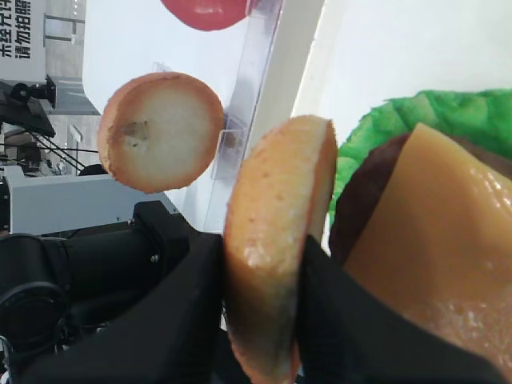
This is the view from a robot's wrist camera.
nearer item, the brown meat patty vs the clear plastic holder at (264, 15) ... the brown meat patty
